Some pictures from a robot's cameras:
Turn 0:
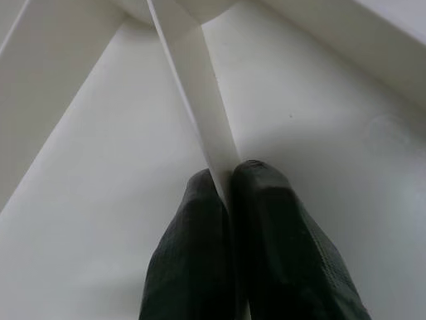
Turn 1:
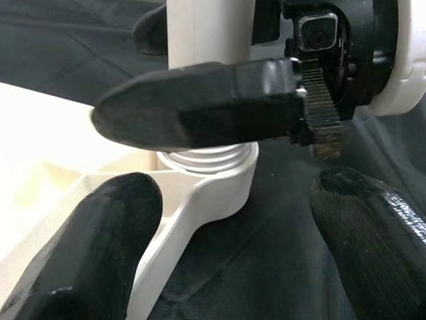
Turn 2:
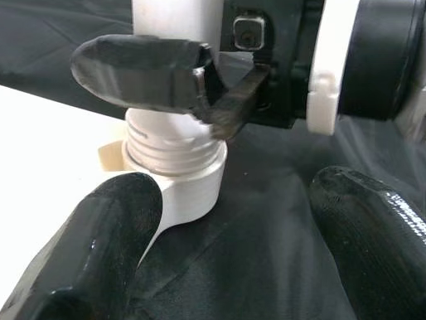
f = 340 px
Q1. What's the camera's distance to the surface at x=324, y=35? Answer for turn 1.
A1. Its depth is about 4.0 inches.

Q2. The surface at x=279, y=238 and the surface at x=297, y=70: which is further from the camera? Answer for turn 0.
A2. The surface at x=297, y=70 is the more distant one.

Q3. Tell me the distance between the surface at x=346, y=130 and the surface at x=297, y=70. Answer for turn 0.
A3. It comes to 1.0 inches.

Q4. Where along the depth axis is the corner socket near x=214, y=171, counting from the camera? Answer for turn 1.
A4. Somewhere near 6.0 inches.

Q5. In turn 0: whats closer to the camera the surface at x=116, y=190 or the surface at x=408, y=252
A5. The surface at x=408, y=252 is the nearer one.

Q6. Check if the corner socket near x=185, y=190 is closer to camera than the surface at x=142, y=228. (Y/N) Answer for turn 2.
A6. N.

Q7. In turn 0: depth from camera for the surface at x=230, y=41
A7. Roughly 4.6 inches.

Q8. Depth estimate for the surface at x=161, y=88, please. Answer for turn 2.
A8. Depth: 3.8 inches.

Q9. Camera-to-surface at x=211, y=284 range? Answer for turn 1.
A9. The camera is 5.8 inches from the surface at x=211, y=284.

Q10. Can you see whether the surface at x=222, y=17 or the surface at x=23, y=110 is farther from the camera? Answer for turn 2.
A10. The more distant is the surface at x=23, y=110.

